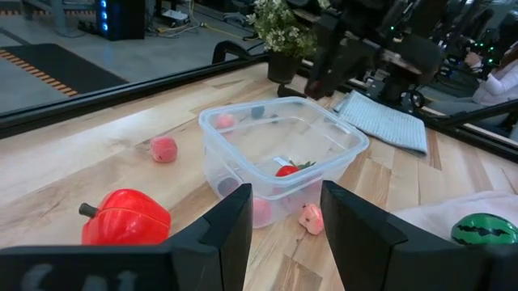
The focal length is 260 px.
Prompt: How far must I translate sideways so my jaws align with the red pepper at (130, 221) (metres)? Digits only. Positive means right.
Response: -0.10

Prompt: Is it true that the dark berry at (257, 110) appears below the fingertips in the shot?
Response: no

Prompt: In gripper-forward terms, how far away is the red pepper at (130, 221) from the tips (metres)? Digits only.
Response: 0.06

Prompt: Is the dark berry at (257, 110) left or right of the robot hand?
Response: left

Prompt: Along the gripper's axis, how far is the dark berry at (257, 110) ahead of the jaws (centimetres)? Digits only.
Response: 20

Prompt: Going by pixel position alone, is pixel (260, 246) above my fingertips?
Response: no

